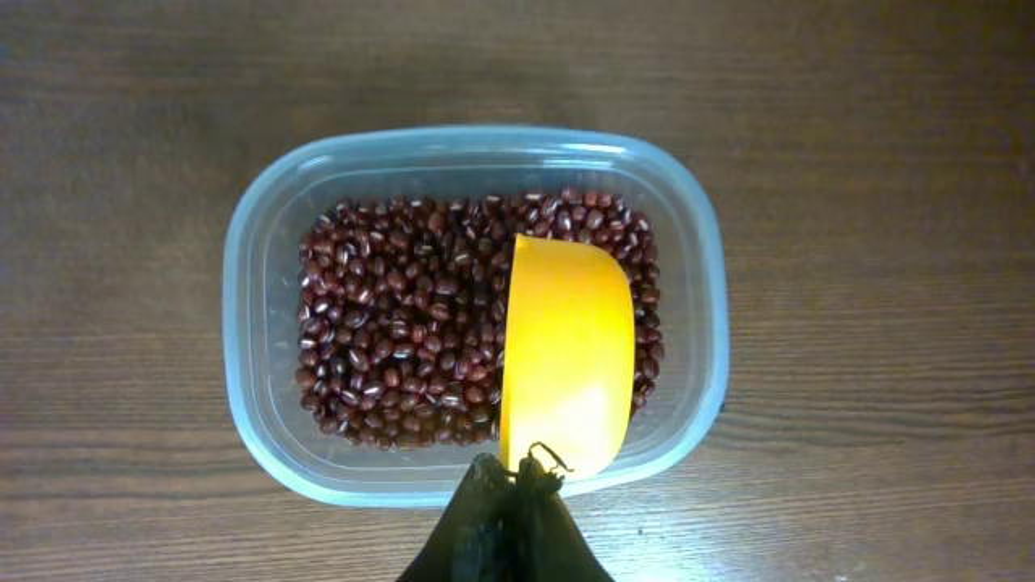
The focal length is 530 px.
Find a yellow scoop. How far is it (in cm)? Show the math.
Location: (570, 356)
Edge pixels: (563, 459), (577, 243)
Apparent size = sqrt((577 - 563)**2 + (459 - 243)**2) = 216 px
Actual size ~ 4.5 cm
Distance = focal length * actual size / apparent size = 530 * 4.5 / 216 = 11.0 cm
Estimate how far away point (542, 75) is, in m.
0.25
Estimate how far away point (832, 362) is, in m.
0.26
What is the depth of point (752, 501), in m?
0.25
